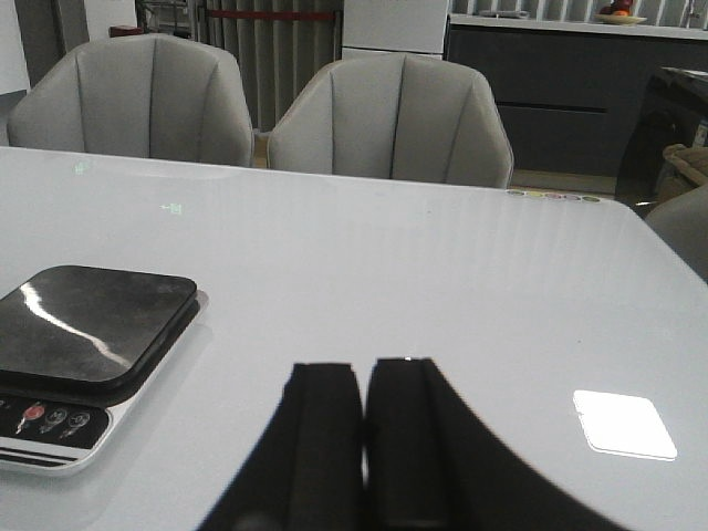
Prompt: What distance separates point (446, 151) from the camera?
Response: Roughly 1.111 meters from the viewpoint.

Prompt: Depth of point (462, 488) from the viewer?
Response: 0.075 meters from the camera.

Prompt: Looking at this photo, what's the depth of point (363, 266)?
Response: The depth is 0.592 meters.

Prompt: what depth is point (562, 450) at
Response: 0.361 meters from the camera.

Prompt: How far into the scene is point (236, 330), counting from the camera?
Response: Maybe 0.465 meters.

